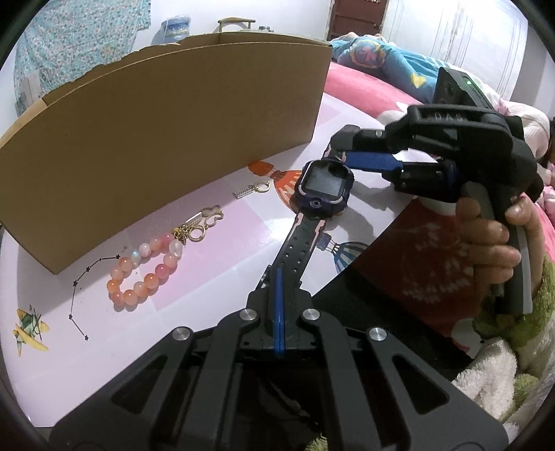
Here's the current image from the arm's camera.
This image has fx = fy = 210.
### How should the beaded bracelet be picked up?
Gently, without pulling on the beads.

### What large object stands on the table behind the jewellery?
A brown cardboard box.

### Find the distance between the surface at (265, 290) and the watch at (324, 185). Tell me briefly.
About 9.3 centimetres apart.

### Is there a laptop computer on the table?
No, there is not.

